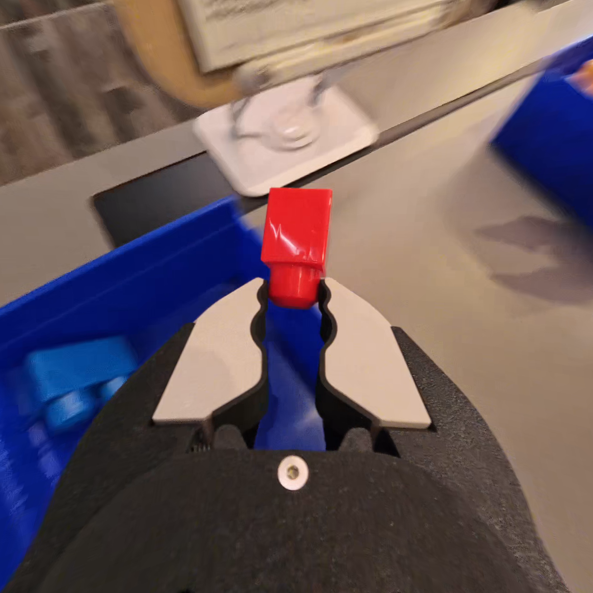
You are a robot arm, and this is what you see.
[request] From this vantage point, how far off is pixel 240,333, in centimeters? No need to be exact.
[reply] Approximately 9 cm.
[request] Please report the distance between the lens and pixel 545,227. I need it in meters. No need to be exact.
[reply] Pixel 545,227 sits about 0.35 m away.
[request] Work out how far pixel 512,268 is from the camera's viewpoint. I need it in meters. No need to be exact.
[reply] Around 0.32 m.
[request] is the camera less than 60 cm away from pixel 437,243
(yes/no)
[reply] Yes.
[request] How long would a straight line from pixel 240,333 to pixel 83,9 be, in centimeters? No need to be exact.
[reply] That's roughly 275 cm.
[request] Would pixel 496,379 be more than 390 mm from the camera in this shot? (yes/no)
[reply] No.
